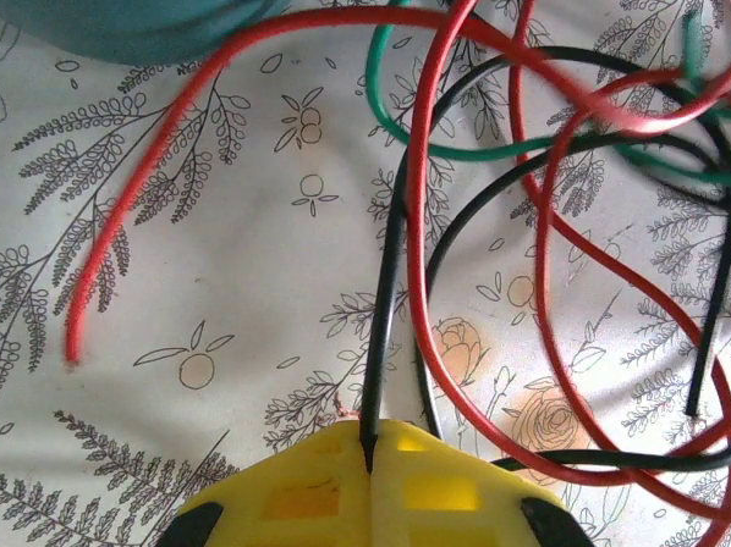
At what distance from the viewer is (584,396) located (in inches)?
5.44

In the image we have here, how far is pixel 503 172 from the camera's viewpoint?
13.0 cm

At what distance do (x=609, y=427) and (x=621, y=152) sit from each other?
0.268 ft

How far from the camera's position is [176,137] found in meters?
0.109

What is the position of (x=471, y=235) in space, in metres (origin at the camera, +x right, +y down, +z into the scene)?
(0.028, -0.010, 0.128)

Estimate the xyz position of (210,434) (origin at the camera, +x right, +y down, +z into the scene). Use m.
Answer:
(-0.037, 0.038, 0.112)

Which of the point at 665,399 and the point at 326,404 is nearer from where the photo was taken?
the point at 326,404

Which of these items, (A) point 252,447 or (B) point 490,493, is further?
(A) point 252,447

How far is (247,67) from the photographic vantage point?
0.113 metres

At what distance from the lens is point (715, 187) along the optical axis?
0.149 meters

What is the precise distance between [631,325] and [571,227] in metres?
0.036

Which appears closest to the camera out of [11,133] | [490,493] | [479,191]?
[490,493]

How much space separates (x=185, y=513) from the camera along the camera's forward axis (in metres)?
0.062

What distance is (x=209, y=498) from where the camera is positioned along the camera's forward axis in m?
0.065

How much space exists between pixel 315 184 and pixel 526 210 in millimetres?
59

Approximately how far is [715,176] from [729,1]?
0.183 ft

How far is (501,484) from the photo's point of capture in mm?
67

